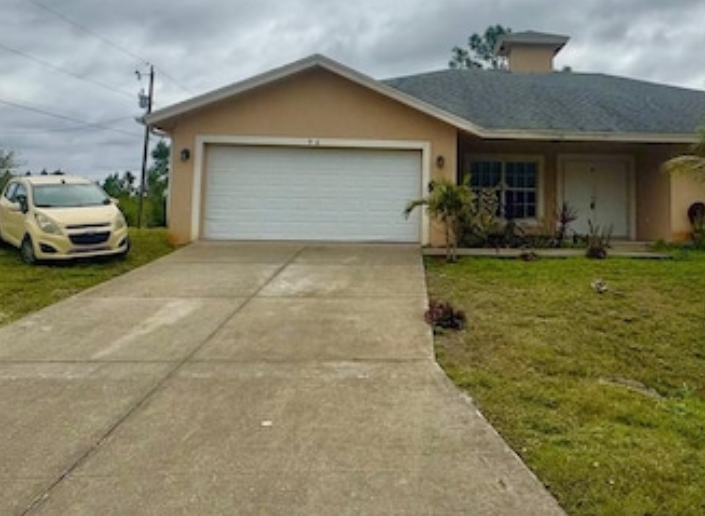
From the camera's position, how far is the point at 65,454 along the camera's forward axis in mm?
3981

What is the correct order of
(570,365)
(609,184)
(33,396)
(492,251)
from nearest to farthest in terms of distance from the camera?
(33,396), (570,365), (492,251), (609,184)

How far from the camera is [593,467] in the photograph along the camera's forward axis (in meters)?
3.70

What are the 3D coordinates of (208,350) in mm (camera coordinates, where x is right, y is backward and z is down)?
(-1448, -6355, 927)

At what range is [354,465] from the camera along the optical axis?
379cm

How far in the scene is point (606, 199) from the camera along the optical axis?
1616 cm

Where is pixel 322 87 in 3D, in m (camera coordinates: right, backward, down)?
(-0.65, -13.73, -3.64)

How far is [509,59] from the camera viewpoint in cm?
2178

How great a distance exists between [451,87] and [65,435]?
14919 millimetres

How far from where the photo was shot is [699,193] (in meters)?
14.4

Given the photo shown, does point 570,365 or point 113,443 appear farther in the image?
point 570,365

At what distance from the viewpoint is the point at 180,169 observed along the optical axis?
44.6ft

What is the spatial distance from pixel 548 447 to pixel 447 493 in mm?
930

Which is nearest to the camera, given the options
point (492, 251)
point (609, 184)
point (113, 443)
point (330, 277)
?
point (113, 443)

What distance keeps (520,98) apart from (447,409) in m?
13.5

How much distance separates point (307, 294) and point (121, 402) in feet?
13.7

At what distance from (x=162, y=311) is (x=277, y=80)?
7164 mm

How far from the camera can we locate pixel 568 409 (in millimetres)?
4747

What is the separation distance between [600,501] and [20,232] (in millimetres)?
11629

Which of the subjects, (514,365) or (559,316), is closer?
(514,365)

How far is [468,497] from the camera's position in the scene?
3363 millimetres

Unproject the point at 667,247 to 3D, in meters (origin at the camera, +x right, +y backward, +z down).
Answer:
(6.73, -13.86, -0.23)

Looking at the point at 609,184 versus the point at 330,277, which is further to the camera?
the point at 609,184
